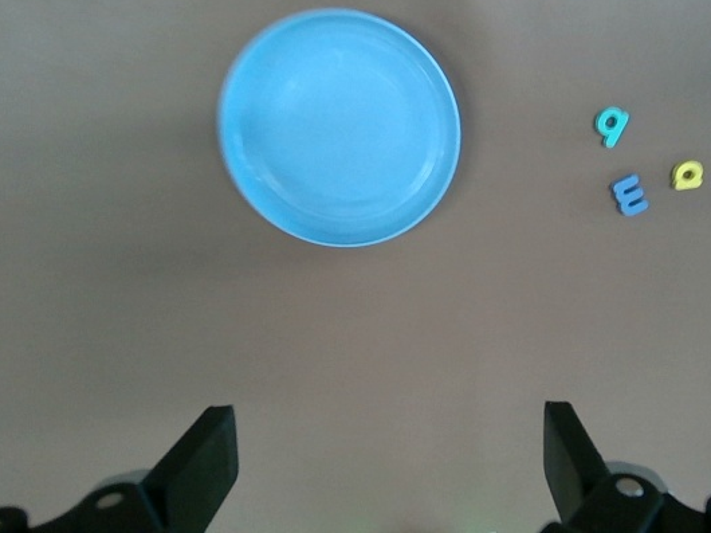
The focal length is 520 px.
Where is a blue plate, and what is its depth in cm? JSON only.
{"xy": [338, 129], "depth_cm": 45.0}
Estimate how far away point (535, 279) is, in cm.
51.0
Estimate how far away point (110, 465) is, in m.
0.57
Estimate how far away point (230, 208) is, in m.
0.47
